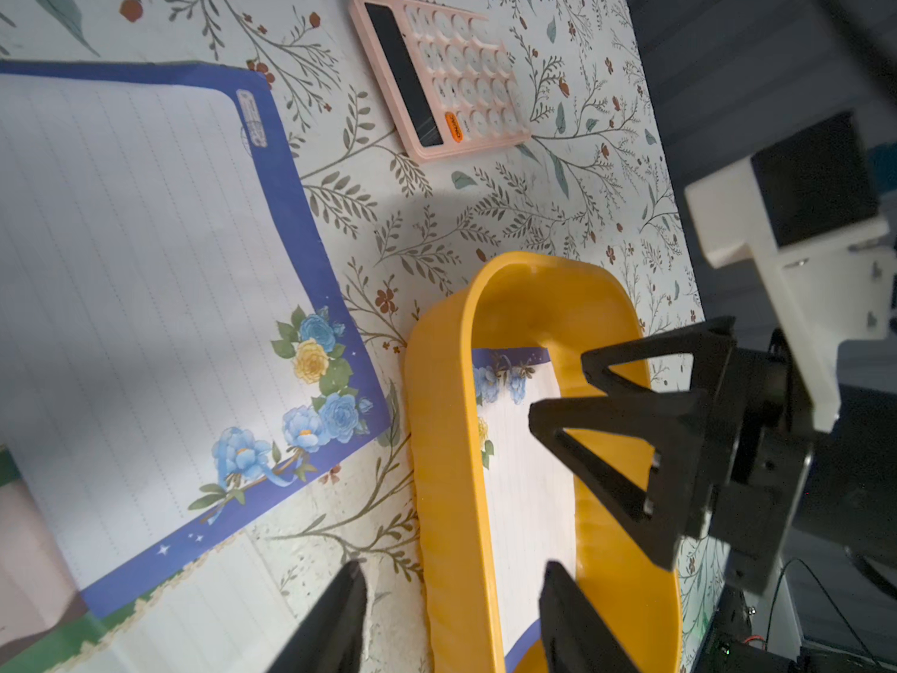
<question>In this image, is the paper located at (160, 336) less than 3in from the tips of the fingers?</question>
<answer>No.</answer>
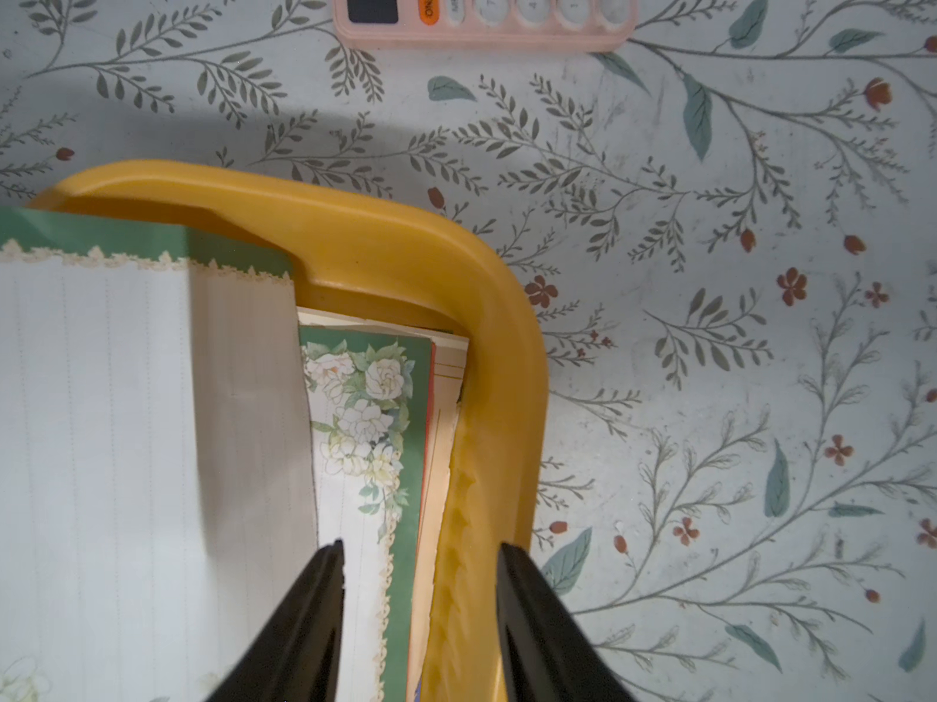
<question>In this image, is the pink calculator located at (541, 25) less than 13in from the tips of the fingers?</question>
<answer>Yes.</answer>
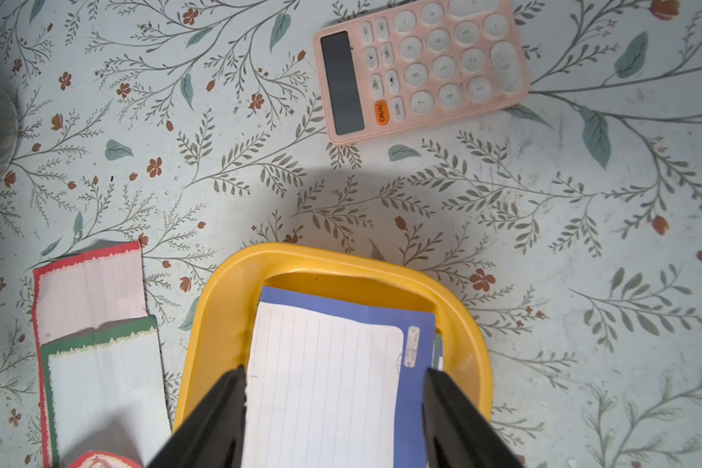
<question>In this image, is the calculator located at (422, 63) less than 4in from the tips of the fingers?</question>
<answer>No.</answer>
